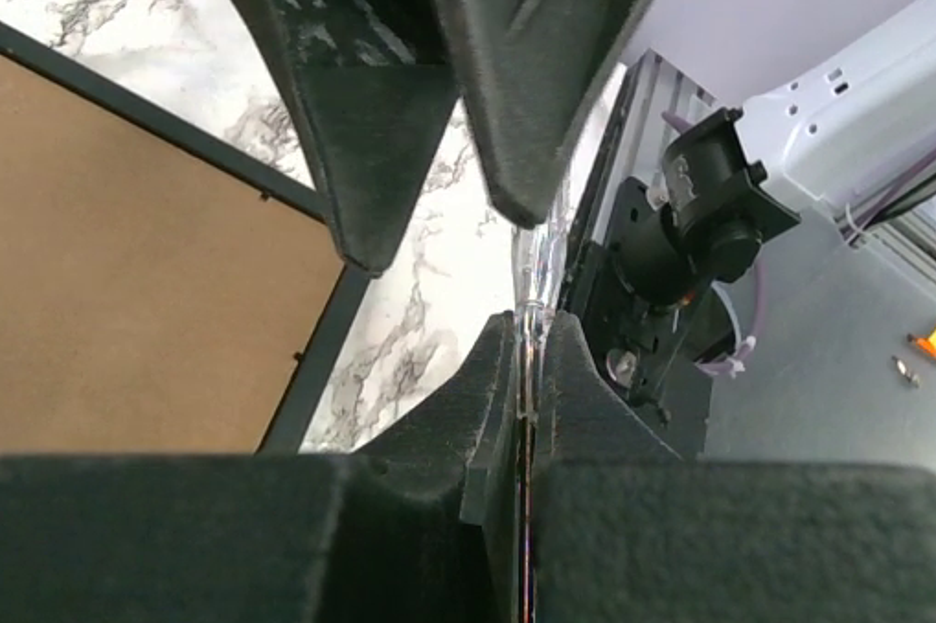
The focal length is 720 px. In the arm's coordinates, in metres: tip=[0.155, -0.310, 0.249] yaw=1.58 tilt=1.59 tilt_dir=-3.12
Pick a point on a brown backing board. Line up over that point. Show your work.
Brown backing board: pixel (151, 296)
Spot straight below the gripper: (252, 595)
Offset right in the image ~ -0.081 m
Offset up in the image ~ 0.116 m
Image right, in the arm's axes = (cos(yaw), sin(yaw)) = (cos(1.58), sin(1.58)) = (-0.009, 1.000)
Image up, in the arm's axes = (-sin(yaw), cos(yaw)) = (-1.000, -0.009)
Move = offset right * image right + offset up * image up = -0.081 * (-0.009, 1.000) + 0.116 * (-1.000, -0.009) = (-0.115, -0.082) m
Target = tip + move = (0.155, -0.310) + (-0.115, -0.082) = (0.040, -0.392) m
Distance to move = sqrt((-0.115)**2 + (-0.082)**2) = 0.141 m
Lined up already (within 0.02 m)? 0.141 >= 0.02, so no
